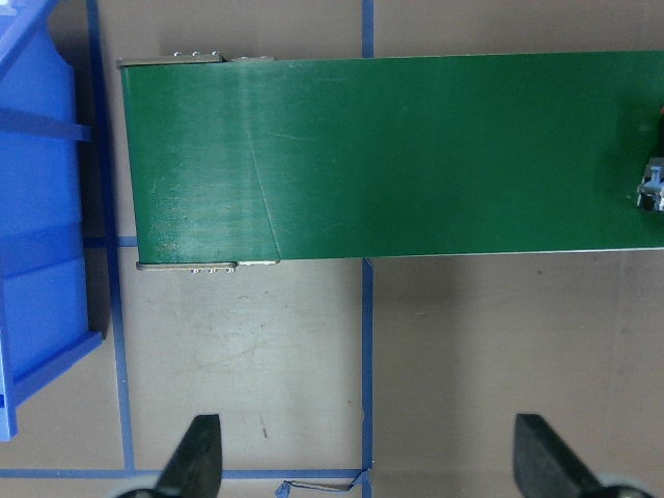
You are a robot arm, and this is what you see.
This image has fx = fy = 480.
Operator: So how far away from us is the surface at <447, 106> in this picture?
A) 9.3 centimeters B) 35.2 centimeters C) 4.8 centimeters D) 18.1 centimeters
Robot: B
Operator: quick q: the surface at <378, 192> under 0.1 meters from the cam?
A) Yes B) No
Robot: B
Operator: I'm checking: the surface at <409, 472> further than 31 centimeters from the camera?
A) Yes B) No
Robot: A
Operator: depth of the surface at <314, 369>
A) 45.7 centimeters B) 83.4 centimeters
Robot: A
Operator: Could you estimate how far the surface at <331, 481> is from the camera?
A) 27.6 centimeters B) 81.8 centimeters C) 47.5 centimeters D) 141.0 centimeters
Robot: C
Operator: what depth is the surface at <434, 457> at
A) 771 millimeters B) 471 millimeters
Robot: B
